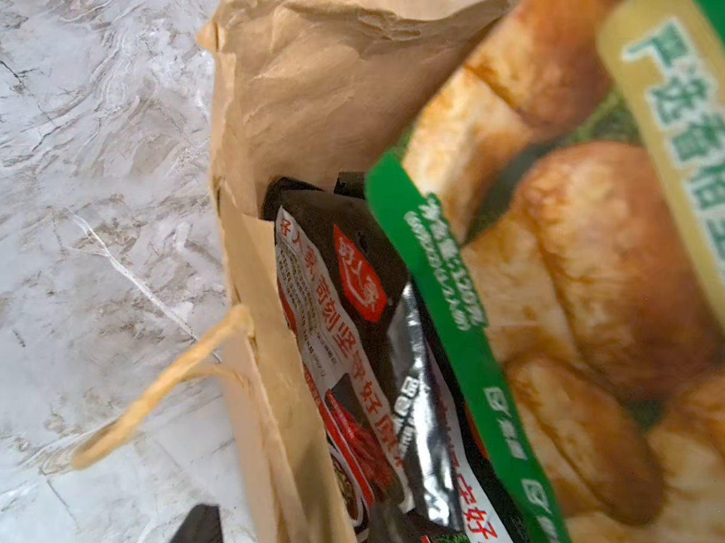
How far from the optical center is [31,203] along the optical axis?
1.068 ft

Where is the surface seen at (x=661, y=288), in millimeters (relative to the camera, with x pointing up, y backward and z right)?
(-3, -82, 52)

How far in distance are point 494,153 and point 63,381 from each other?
1.125ft

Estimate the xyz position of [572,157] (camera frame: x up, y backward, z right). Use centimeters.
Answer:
(2.0, -8.7, 3.9)

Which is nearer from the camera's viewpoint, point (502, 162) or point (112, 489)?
point (502, 162)

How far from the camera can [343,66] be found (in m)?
0.153

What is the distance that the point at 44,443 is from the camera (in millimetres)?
265

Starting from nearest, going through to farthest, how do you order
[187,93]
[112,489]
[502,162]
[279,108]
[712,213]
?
[712,213] < [502,162] < [279,108] < [112,489] < [187,93]

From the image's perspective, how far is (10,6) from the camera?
0.393 m

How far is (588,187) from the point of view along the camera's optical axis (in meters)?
0.086

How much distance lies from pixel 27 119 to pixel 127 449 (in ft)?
1.027

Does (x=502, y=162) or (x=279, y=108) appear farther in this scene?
(x=279, y=108)

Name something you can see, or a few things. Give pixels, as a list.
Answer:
- held packet [603,294]

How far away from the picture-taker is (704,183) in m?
0.074

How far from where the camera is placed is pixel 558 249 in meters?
0.094

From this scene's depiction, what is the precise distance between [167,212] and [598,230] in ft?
1.205

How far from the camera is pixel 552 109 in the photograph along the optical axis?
3.48 inches

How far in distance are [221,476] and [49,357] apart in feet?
0.546
